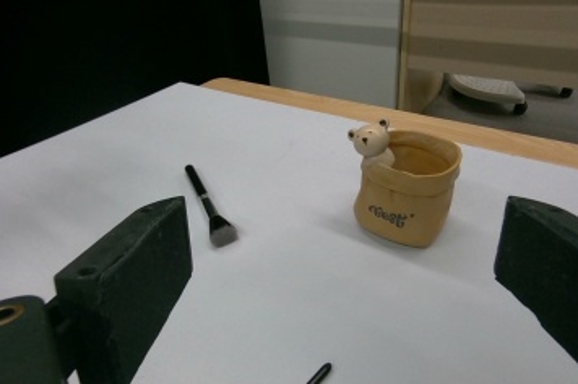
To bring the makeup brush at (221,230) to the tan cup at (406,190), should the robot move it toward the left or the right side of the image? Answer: right
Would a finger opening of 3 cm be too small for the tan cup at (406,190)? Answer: Yes
